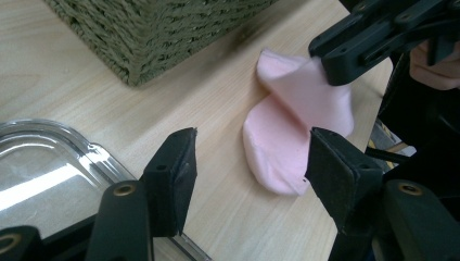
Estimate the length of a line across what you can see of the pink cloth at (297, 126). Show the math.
Real size: about 10.0 cm
Endpoints: (282, 194), (313, 58)
Apparent size = sqrt((313 - 282)^2 + (194 - 58)^2) = 139 px
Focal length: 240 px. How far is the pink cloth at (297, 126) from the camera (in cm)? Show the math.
Depth = focal length * real size / apparent size = 240 * 10.0 / 139 = 17.3 cm
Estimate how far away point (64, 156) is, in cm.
13.1
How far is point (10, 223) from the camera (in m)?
0.112
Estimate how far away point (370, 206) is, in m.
0.070
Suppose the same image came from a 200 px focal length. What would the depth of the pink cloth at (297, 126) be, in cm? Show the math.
Depth = focal length * real size / apparent size = 200 * 10.0 / 139 = 14.4 cm
